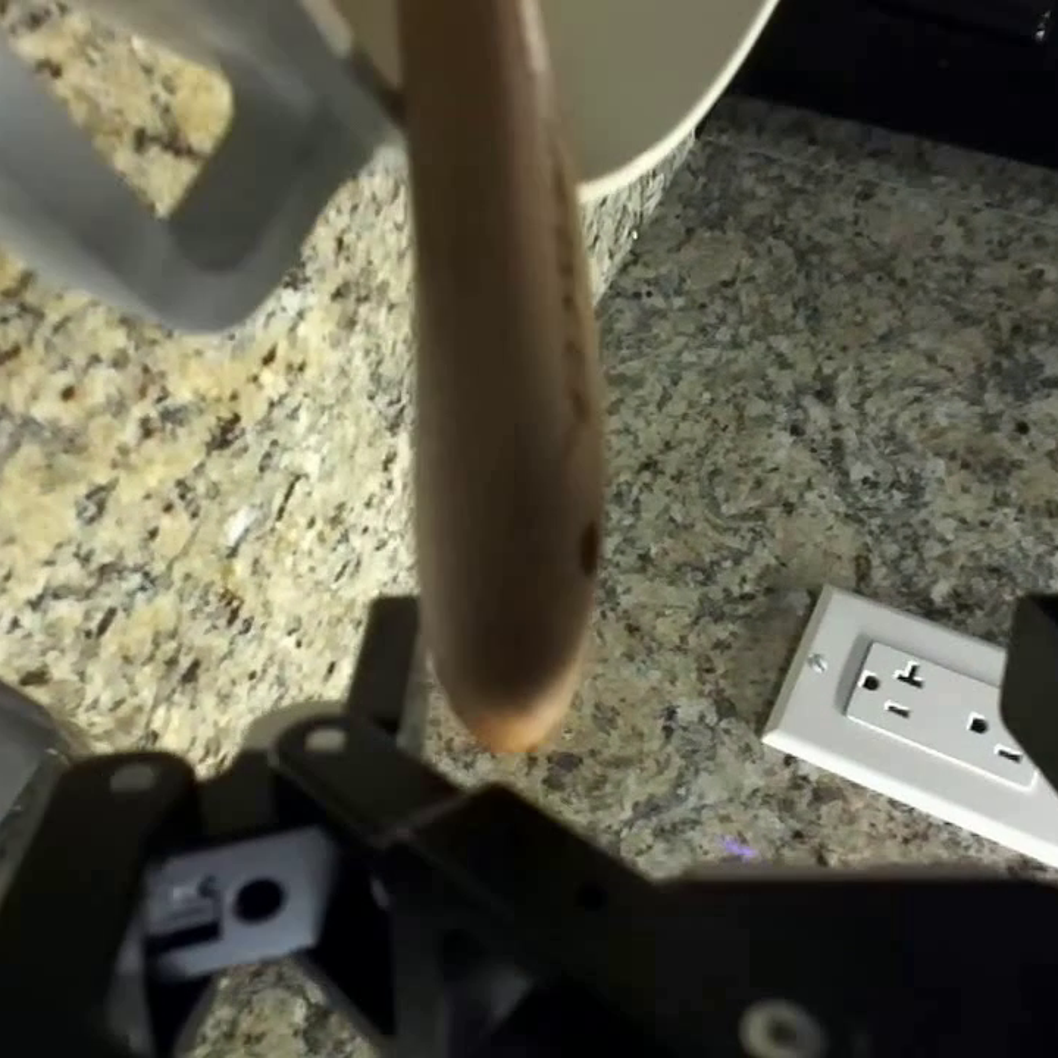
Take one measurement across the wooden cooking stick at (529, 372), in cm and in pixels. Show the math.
True size ≈ 2.0 cm
Edge pixels: (416, 376), (597, 370)
Apparent size = √((597 - 416)² + (376 - 370)²) = 181 px
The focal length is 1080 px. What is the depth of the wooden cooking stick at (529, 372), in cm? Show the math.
Depth = focal length × true size / apparent size = 1080 × 2.0 / 181 = 11.9 cm
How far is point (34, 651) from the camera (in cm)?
25.5
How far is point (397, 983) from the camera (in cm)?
10.1
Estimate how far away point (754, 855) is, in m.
0.384
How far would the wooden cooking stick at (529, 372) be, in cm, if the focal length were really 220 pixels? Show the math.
Depth = focal length × true size / apparent size = 220 × 2.0 / 181 = 2.4 cm
